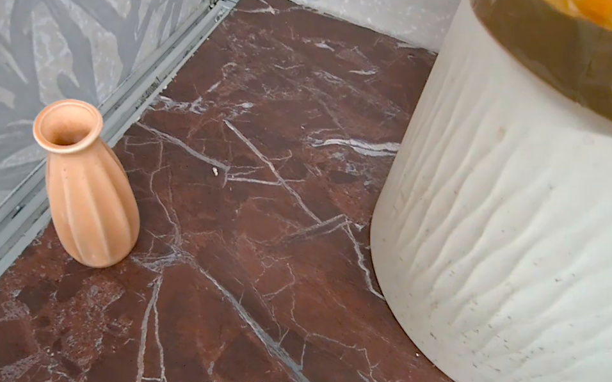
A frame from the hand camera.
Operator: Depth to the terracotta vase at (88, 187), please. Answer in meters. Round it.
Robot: 0.25m
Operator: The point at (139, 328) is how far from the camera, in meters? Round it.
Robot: 0.30m
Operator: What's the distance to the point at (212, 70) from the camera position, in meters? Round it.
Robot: 0.47m
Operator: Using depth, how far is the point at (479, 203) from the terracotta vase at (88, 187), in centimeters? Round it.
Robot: 22cm
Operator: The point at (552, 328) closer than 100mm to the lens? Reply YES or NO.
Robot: NO
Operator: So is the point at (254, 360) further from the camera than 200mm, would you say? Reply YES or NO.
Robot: YES
